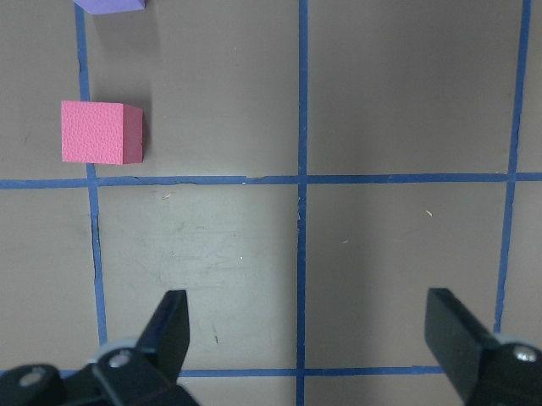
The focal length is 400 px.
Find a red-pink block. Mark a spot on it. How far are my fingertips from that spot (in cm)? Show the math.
Where the fingertips would meet: pixel (306, 298), depth ≈ 15.9 cm
Red-pink block: pixel (102, 133), depth ≈ 38.4 cm
Forward = object depth - fingertip depth = 38.4 - 15.9 = 22.5 cm
Right of the fingertips ≈ -18.2 cm
Down from the fingertips ≈ -10.6 cm
Total distance = √(forward² + right² + down²) = √(22.5² + (-18.2)² + (-10.6)²) = 30.8 cm
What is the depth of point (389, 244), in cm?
46.3
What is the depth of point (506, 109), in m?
0.441
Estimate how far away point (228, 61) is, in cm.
43.2
